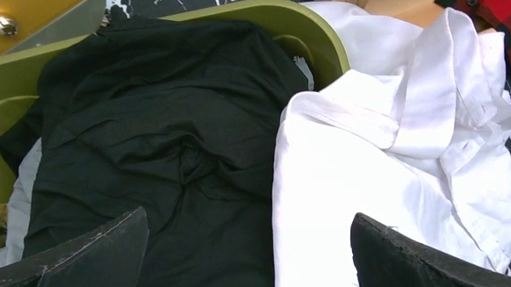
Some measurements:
> If this photo were mirrored left to right, would the part of the black garment at [162, 109] end up on the left half?
no
> To approach the green bin at [6, 78], should a gripper at the image's centre head right or left in the picture?
left
